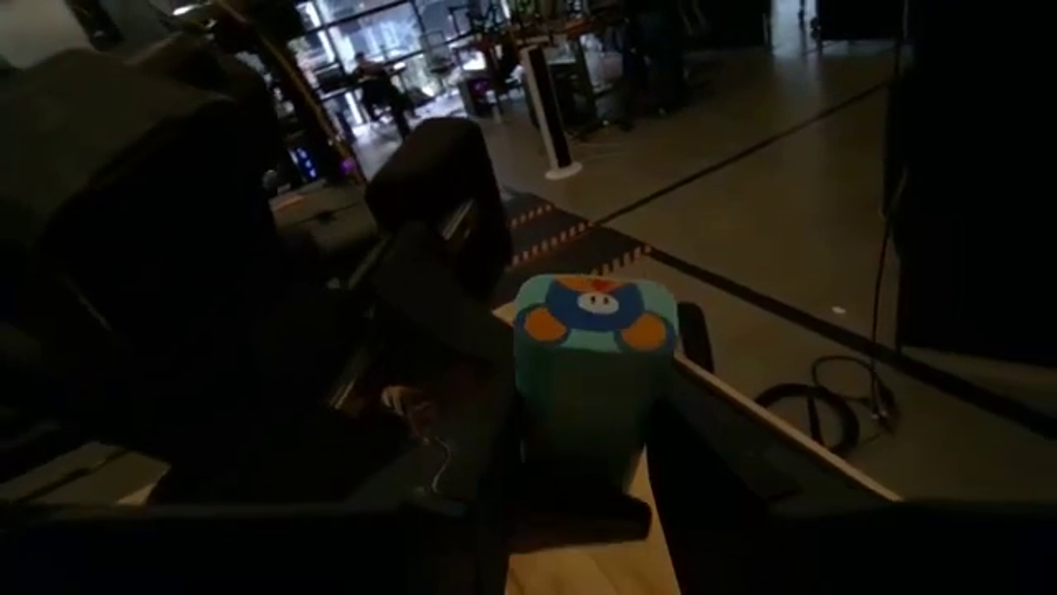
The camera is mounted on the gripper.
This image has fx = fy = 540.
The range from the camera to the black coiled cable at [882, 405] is 148.8 cm.
